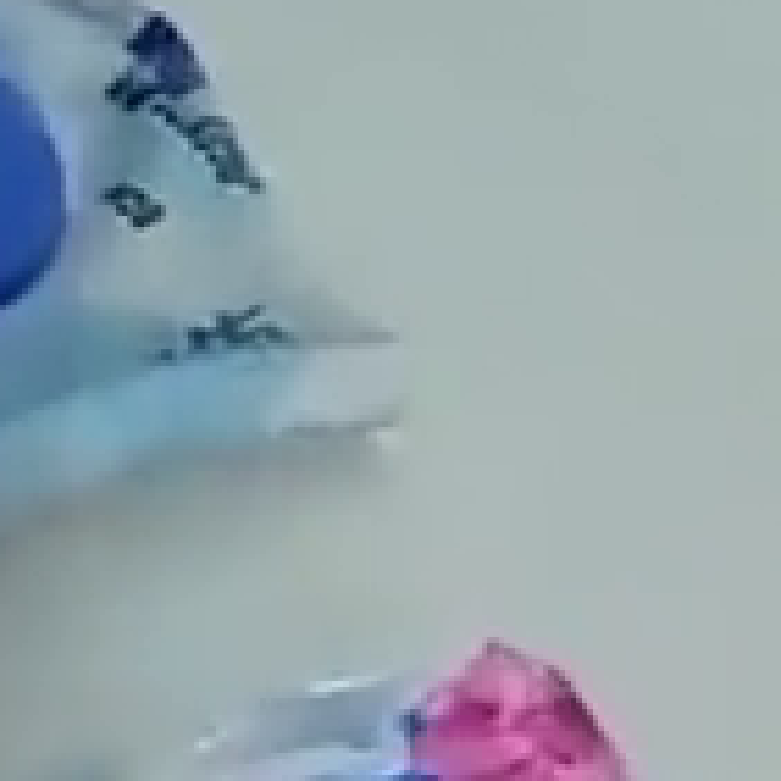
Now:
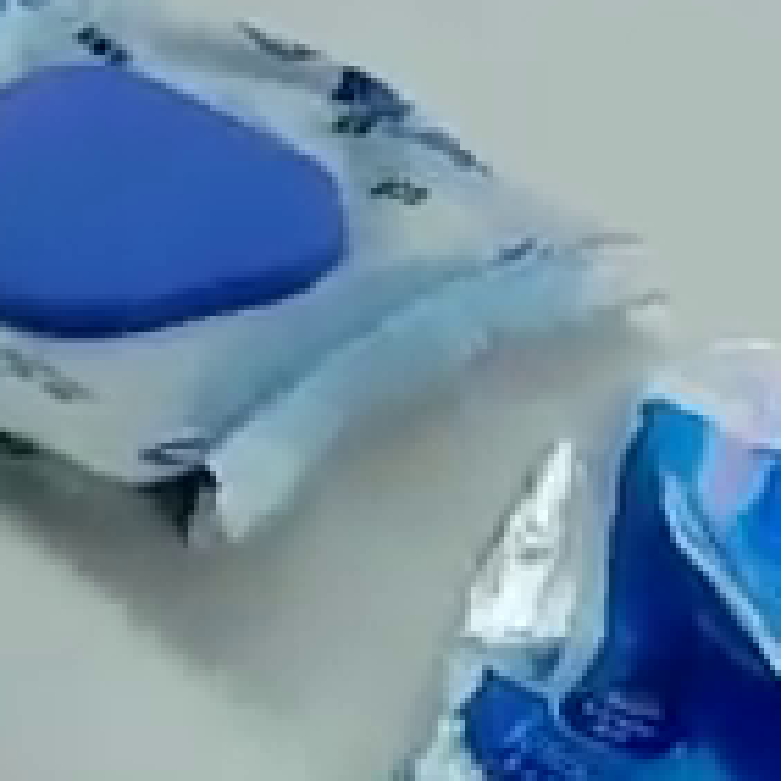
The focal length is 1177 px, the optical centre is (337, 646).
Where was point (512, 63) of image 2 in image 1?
[372, 35]
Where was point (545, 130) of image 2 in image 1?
[374, 134]
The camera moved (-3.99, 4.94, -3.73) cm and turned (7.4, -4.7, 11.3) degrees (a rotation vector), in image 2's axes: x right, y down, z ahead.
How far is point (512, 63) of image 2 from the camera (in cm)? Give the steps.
In image 1: (372, 35)
Lens distortion: too large to triangulate
Depth ≈ 26.4 cm
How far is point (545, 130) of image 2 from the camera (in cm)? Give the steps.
In image 1: (374, 134)
Lens distortion: too large to triangulate
Depth ≈ 24.6 cm
